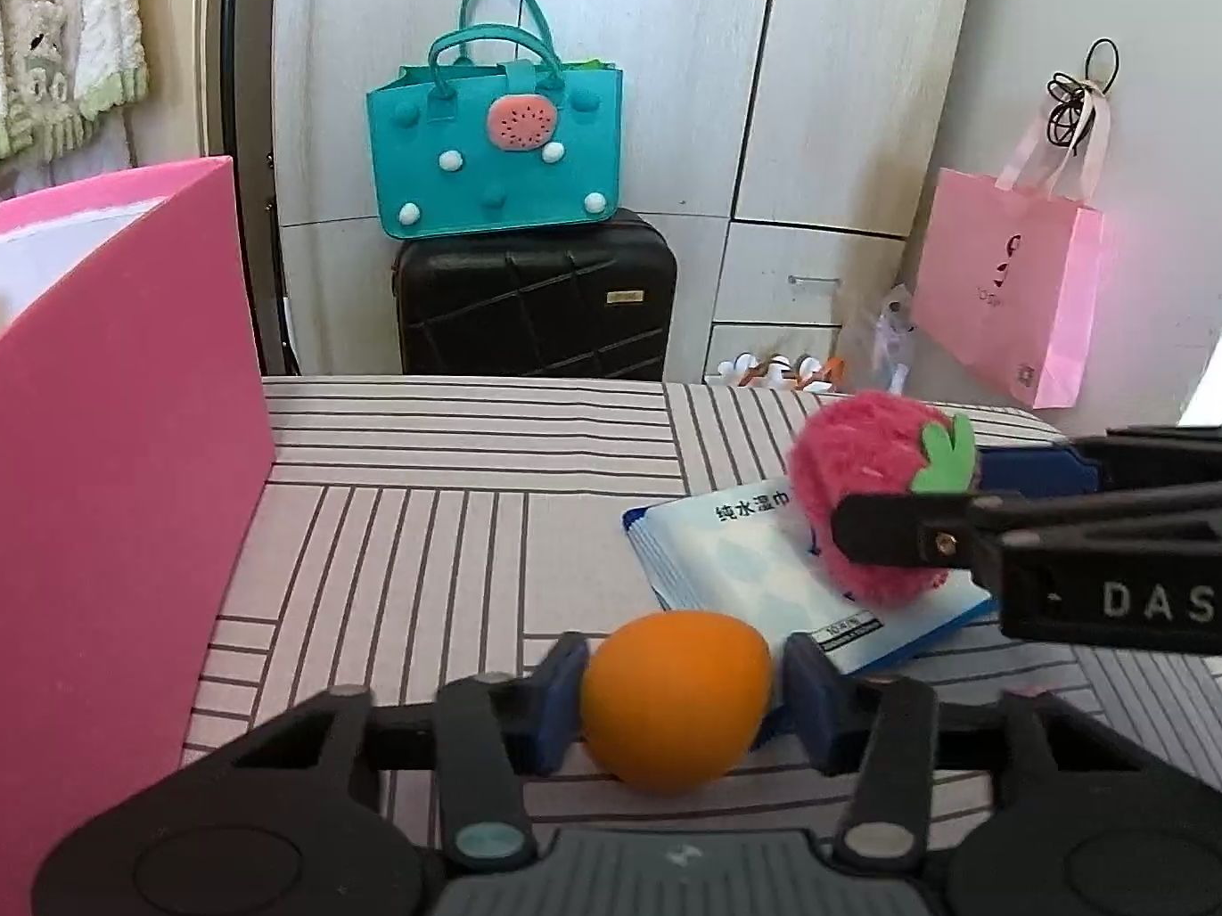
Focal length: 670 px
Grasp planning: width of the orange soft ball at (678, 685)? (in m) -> 0.039 metres
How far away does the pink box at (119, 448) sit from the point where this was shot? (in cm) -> 10.4 centimetres
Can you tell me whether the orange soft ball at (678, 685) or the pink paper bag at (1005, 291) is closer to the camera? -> the orange soft ball
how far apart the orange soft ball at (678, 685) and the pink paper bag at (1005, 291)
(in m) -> 0.812 metres
